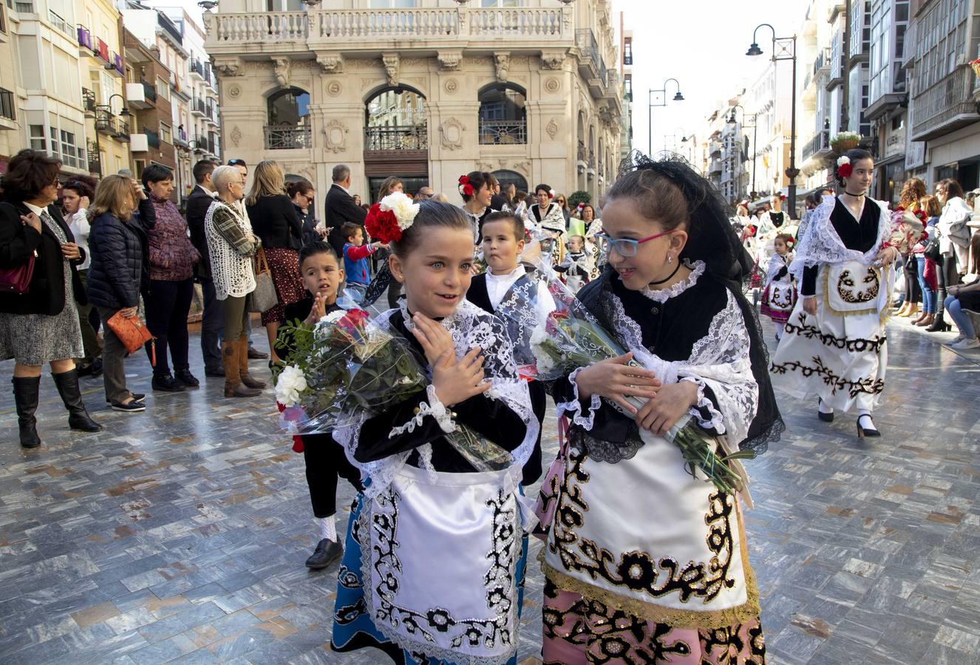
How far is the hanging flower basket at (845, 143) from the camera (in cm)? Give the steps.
Edge pixels: (831, 147), (860, 135)
Physical span ≈ 29.0 cm
Span in the image = sqrt((860 - 831)^2 + (147 - 135)^2) = 31 px
Focal length ≈ 750 px
Depth = focal length * physical span / span in the image = 750 * 29.0 / 31 = 701.6 cm
